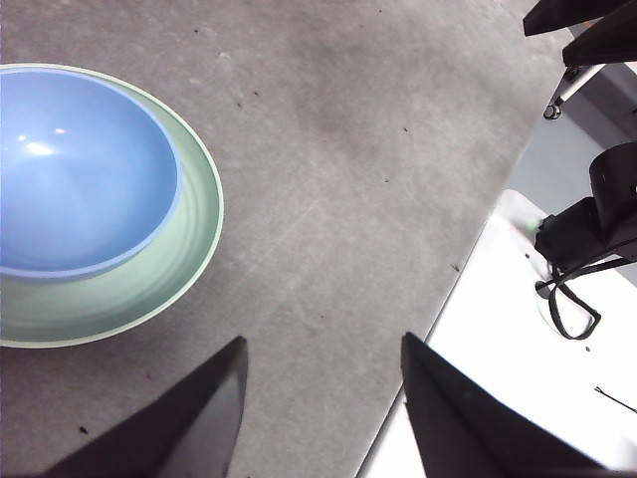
<question>What is the separation between the fingertips and the green plate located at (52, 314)?
(A) 36.6 cm
(B) 20.7 cm
(C) 11.7 cm
(D) 6.6 cm</question>
<answer>B</answer>
<question>Sideways adjustment for the blue bowl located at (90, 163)?
(A) 15.7 cm right
(B) 15.7 cm left</question>
<answer>B</answer>
<question>The blue bowl: still ahead of the fingertips after they advance 40 cm in the direction they face?
(A) No
(B) Yes</question>
<answer>A</answer>
<question>My camera shows the blue bowl; should I move up or down in this frame to point straight at it?
(A) up
(B) down</question>
<answer>A</answer>
